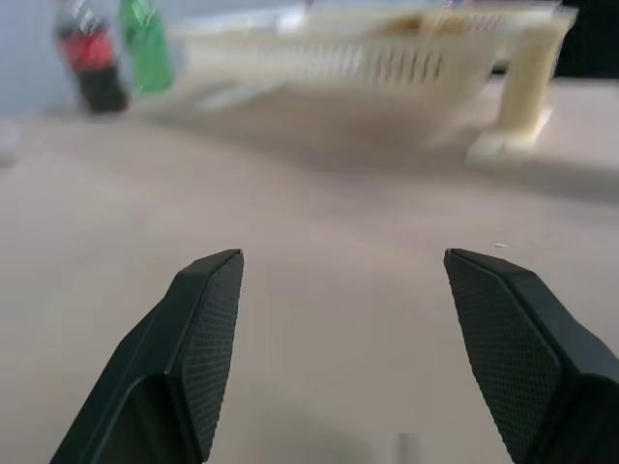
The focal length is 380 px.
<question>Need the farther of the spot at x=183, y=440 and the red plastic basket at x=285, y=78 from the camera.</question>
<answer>I'd need a view that shows the red plastic basket, and this one doesn't.</answer>
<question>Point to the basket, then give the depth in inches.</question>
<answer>x=387, y=58, 12 inches</answer>
